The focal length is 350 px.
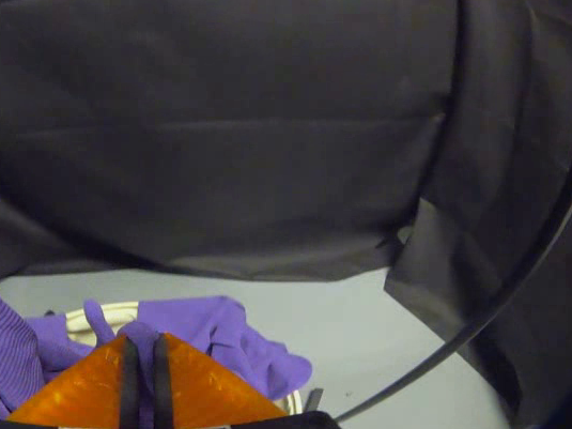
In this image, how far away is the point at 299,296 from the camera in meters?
1.042

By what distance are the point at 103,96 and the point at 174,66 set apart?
6.90 inches

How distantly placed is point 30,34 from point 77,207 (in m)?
0.524

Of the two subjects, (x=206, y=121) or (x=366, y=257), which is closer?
(x=206, y=121)

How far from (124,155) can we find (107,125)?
9.5 cm

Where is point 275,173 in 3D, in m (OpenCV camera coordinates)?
(-0.026, -0.115, 0.871)

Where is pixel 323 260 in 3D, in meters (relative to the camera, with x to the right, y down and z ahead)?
(0.129, 0.166, 1.113)

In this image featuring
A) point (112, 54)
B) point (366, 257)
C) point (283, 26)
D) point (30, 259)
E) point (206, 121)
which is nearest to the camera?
point (112, 54)

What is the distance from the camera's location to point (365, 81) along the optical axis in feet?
2.550

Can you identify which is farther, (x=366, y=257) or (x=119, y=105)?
(x=366, y=257)

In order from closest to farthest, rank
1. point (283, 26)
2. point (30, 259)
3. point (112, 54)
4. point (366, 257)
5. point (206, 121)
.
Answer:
point (112, 54)
point (283, 26)
point (206, 121)
point (30, 259)
point (366, 257)

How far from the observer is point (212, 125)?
73.5 cm

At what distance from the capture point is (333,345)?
0.928 m

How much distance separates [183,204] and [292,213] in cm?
31.0

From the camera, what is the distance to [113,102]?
627 millimetres

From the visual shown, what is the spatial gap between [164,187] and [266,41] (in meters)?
0.471

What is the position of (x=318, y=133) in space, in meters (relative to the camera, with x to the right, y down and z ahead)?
(0.088, -0.219, 0.829)

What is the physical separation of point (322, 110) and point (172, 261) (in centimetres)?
64.5

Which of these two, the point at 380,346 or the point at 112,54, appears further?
the point at 380,346

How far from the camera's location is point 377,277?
113.5 cm

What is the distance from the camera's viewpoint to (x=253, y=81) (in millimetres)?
696

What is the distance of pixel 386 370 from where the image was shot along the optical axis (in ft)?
2.863

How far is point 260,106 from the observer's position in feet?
2.425
